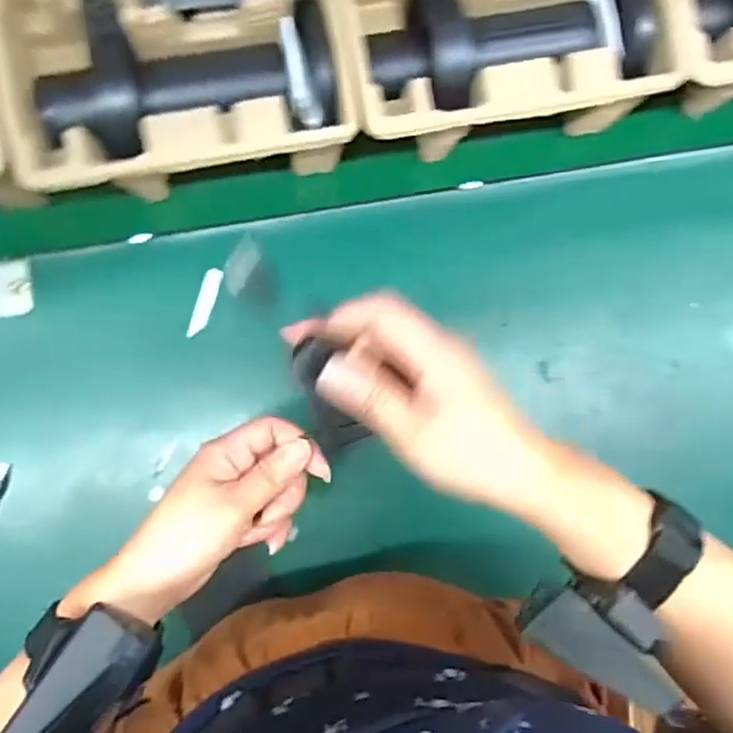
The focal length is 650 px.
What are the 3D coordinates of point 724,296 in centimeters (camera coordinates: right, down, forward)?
(30.3, -5.8, 55.0)

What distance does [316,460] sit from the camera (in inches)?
14.44

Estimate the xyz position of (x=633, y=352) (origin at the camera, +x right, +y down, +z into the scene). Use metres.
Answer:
(0.229, -0.012, 0.555)

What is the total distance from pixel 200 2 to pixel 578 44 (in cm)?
27.1

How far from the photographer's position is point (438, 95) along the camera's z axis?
464mm

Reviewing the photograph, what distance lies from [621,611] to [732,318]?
0.373m

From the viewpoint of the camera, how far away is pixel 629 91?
463mm

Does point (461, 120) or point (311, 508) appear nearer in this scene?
point (461, 120)

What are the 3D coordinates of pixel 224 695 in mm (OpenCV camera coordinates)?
(-77, 180, 343)

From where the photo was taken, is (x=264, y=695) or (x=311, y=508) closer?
(x=264, y=695)

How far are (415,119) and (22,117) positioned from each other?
26.1 cm

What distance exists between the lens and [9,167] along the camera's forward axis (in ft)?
1.385

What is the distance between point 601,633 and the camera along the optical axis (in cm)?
27.9

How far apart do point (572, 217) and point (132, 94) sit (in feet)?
1.200

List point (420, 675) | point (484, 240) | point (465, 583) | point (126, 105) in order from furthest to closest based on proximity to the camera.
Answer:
point (484, 240)
point (465, 583)
point (126, 105)
point (420, 675)

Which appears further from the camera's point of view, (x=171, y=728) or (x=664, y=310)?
(x=664, y=310)

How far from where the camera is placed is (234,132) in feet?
1.433

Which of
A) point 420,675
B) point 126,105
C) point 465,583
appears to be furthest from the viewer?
point 465,583

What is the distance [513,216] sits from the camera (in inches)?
23.18

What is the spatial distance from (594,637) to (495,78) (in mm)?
360

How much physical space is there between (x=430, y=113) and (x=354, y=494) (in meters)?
0.319

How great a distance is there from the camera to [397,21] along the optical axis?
1.624 feet

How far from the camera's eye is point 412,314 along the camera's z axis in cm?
30.4
